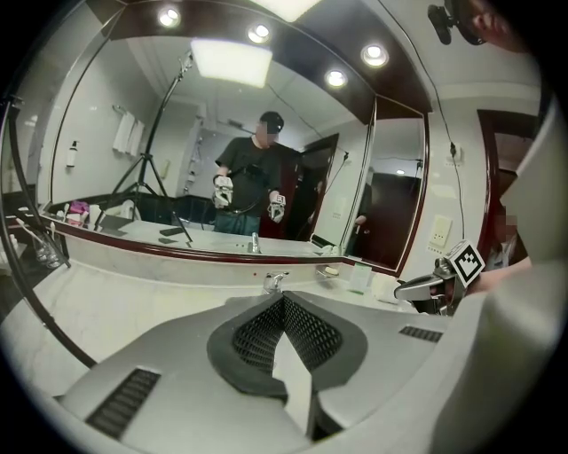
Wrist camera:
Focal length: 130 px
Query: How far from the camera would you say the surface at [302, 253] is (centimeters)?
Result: 96.7 centimeters
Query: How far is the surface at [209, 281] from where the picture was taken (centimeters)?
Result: 39.7 centimeters
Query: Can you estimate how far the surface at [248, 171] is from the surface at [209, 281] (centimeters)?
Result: 83.9 centimeters
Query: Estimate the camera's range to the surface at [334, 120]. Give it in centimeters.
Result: 119.5 centimeters
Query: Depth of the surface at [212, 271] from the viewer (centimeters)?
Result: 39.4 centimeters
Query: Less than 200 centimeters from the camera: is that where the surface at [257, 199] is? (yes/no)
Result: Yes
